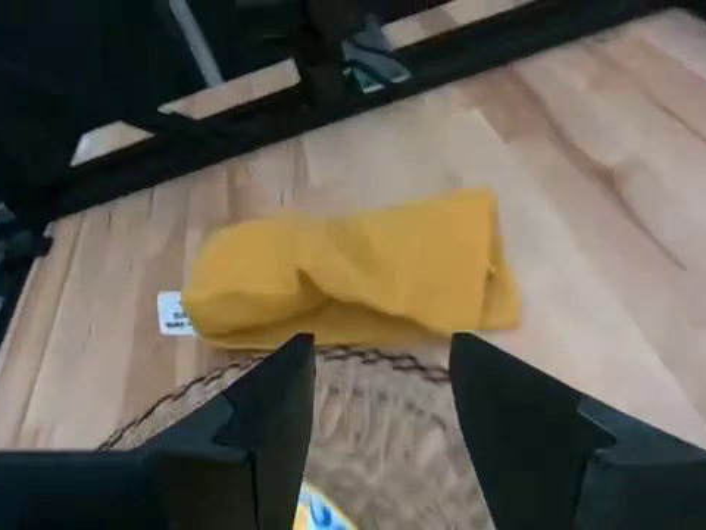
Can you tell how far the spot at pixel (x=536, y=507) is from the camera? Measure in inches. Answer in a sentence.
From where the picture was taken, the spot at pixel (x=536, y=507) is about 2.8 in away.
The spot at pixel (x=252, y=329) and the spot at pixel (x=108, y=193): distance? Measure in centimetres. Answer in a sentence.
The spot at pixel (x=252, y=329) and the spot at pixel (x=108, y=193) sit about 29.8 cm from each other.
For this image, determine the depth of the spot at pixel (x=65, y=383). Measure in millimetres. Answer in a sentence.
The range from the camera to the spot at pixel (x=65, y=383) is 378 mm.
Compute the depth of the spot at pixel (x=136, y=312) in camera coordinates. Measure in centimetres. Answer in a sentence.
The z-distance from the camera to the spot at pixel (x=136, y=312) is 40.9 cm.
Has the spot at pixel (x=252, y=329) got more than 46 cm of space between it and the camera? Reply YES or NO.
NO
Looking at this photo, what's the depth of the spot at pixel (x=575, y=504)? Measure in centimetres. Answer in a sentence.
From where the picture was taken, the spot at pixel (x=575, y=504) is about 6.1 cm away.
